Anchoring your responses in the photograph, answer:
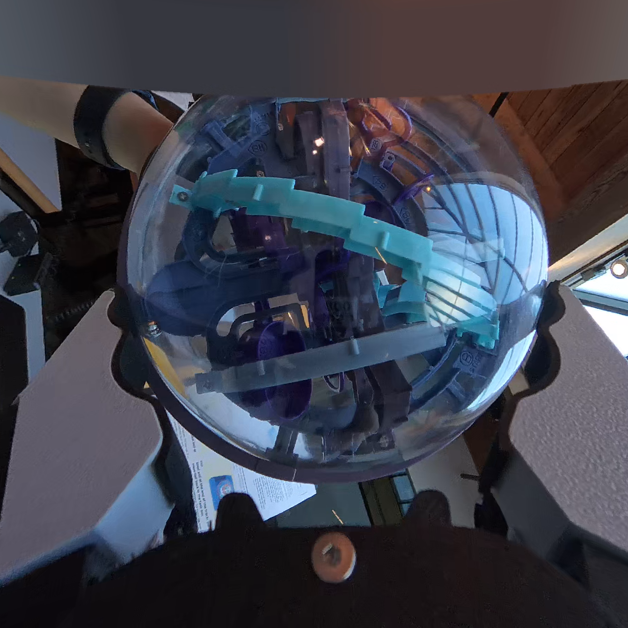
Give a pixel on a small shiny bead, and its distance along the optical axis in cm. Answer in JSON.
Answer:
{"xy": [152, 327], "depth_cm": 11.9}

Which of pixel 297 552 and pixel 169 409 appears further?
pixel 169 409

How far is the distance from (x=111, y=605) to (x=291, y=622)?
2.2cm

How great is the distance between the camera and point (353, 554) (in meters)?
0.05

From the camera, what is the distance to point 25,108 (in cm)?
28.0

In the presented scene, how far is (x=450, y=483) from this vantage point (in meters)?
4.14

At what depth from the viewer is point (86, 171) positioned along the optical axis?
2.91m

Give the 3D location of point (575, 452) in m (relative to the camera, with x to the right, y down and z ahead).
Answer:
(0.047, 0.025, 0.066)

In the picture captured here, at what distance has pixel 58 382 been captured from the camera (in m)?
0.09

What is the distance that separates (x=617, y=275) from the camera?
83.13 inches

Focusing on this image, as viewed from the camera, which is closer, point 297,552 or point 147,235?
point 297,552

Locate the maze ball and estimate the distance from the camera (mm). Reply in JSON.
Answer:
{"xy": [332, 283], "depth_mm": 107}

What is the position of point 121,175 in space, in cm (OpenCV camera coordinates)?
(-127.6, -94.2, 258.0)

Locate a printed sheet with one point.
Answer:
[269, 487]

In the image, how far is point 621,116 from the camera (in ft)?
6.38

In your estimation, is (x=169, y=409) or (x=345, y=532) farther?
(x=169, y=409)

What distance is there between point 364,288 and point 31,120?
322mm

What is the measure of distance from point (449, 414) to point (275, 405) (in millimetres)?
54

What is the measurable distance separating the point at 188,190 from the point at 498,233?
0.304ft

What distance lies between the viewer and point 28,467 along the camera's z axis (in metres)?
0.07
